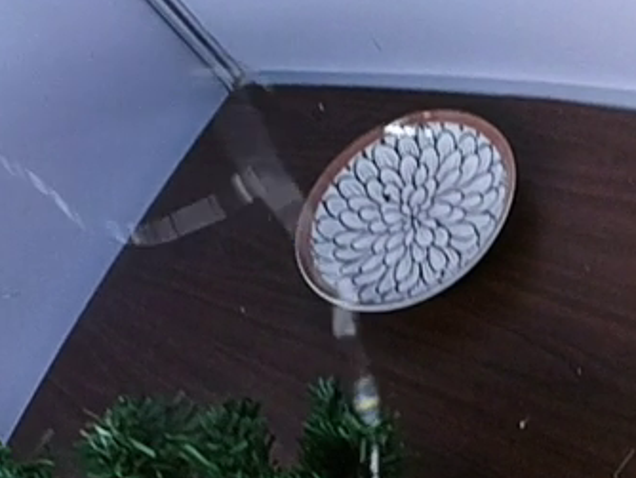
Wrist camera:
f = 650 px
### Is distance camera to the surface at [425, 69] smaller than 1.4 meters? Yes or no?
yes

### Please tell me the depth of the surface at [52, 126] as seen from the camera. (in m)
~0.784 meters

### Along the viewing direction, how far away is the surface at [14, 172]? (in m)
~0.760 meters

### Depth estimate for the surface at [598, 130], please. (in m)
~0.516 meters

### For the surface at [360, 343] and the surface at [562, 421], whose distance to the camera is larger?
the surface at [360, 343]

